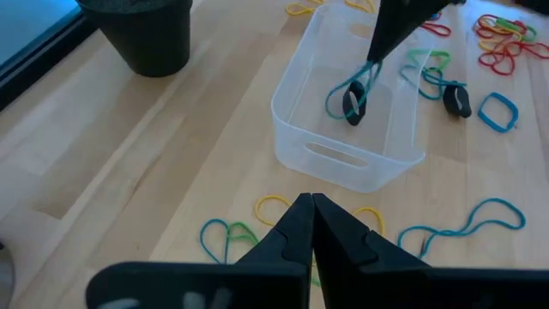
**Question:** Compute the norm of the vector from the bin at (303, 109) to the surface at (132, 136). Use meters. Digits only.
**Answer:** 0.204

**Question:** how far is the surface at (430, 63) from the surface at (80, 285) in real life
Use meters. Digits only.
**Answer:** 0.506

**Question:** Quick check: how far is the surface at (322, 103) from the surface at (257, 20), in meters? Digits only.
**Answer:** 0.190

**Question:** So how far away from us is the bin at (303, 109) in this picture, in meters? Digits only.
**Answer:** 0.352

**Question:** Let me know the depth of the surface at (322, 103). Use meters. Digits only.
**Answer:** 0.359

